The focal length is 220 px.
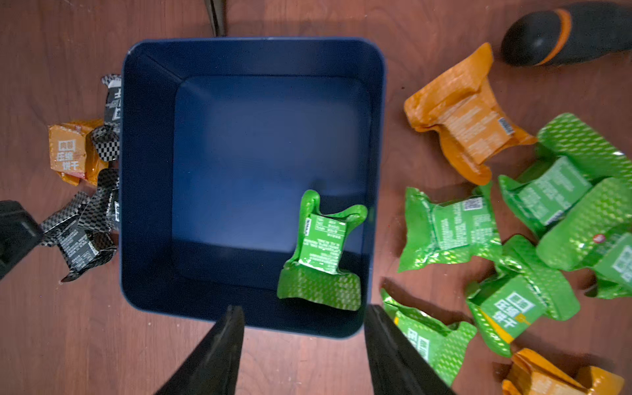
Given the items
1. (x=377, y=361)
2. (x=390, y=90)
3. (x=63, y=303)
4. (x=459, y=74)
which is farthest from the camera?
(x=63, y=303)

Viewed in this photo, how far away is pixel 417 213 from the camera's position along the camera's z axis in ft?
0.58

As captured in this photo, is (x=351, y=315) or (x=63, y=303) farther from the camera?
(x=63, y=303)

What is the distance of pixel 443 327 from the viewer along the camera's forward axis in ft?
0.61

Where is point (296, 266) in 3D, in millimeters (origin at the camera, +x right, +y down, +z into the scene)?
(-11, 58, 192)

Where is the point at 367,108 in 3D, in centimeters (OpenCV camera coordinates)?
(5.2, -7.2, 19.7)

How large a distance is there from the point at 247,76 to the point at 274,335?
9.16 inches

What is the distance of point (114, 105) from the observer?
19.2 centimetres

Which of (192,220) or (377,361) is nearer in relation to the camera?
(377,361)

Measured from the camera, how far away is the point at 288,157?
205 mm

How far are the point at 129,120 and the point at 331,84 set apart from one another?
0.17 metres

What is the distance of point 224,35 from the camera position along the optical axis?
0.21 m

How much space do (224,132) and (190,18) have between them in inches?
4.20

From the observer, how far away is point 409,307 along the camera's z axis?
7.80 inches

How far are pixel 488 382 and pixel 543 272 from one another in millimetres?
103

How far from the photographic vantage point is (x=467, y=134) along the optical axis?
0.17 m

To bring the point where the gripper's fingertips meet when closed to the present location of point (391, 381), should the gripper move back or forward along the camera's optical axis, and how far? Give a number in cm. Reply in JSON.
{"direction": "back", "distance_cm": 2.3}

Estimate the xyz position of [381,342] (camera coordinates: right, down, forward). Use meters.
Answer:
(0.027, 0.050, 0.080)

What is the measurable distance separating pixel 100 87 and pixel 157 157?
10.6 centimetres

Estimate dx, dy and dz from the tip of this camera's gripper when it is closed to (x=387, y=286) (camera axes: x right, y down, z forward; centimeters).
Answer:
(7.1, 2.6, 10.5)

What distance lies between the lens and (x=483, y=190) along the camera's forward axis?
6.93 inches

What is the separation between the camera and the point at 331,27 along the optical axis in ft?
0.66

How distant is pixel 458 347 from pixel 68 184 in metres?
0.40

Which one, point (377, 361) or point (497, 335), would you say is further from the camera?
point (497, 335)

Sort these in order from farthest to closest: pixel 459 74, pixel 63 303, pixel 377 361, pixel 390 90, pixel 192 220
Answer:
pixel 63 303 > pixel 192 220 > pixel 390 90 > pixel 459 74 > pixel 377 361

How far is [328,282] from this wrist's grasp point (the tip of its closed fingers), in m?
0.09

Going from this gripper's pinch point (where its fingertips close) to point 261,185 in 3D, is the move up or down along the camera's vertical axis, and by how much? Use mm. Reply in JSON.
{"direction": "up", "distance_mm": 60}
